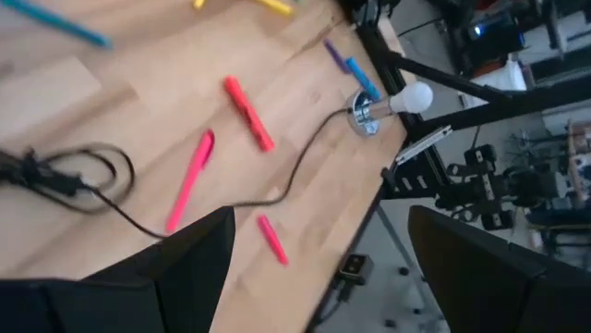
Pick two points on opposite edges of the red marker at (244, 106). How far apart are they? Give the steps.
Physical size ≈ 12.2 cm
Endpoints: (227, 76), (270, 150)
Size in pixels = sqrt((270 - 227)^2 + (150 - 76)^2) = 86 px
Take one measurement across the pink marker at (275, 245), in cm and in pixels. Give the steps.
Physical size ≈ 8.7 cm
Endpoints: (260, 215), (285, 265)
Size in pixels = sqrt((285 - 260)^2 + (265 - 215)^2) = 56 px
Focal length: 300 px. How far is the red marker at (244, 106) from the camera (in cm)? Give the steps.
Distance from the camera = focal length * physical size / size in pixels = 300 * 12.2 / 86 = 42.6 cm
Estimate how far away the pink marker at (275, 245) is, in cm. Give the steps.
Distance from the camera = focal length * physical size / size in pixels = 300 * 8.7 / 56 = 46.6 cm
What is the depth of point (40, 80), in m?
0.29
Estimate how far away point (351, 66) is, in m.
0.64
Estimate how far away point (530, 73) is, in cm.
386.0
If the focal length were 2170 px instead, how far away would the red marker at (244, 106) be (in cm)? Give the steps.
Distance from the camera = focal length * physical size / size in pixels = 2170 * 12.2 / 86 = 307.8 cm
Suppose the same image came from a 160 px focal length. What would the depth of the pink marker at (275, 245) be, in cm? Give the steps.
Distance from the camera = focal length * physical size / size in pixels = 160 * 8.7 / 56 = 24.9 cm
